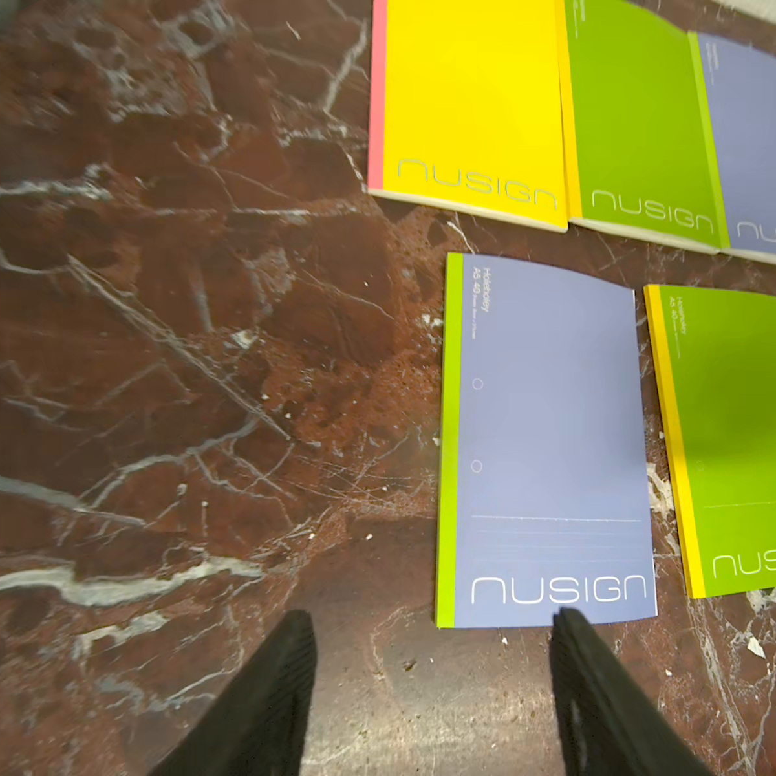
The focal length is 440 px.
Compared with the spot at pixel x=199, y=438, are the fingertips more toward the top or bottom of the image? The fingertips are closer to the bottom edge than the spot at pixel x=199, y=438.
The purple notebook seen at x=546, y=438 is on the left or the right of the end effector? Right, I think.
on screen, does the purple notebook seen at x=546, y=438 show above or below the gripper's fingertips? The purple notebook seen at x=546, y=438 appears above the gripper's fingertips in the photo.
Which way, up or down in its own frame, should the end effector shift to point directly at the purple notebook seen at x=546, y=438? It's down in the gripper's frame.
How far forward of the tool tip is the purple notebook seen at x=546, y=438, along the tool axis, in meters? About 0.176 meters along the axis.
